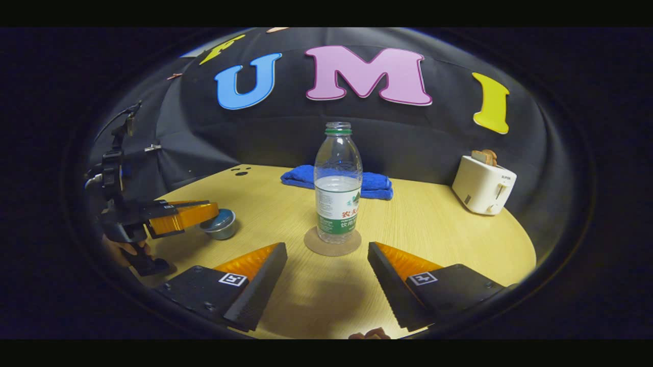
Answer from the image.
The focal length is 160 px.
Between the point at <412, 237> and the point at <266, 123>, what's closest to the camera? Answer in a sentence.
The point at <412, 237> is nearer the lens.

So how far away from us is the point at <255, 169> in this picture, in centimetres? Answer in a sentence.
The point at <255, 169> sits about 60.6 cm away.

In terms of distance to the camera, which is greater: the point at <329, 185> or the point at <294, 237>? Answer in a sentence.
It's the point at <294, 237>.

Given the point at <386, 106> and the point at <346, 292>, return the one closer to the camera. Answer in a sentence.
The point at <346, 292> is closer to the camera.

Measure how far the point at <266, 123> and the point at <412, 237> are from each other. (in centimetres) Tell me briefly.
About 60.6 cm apart.

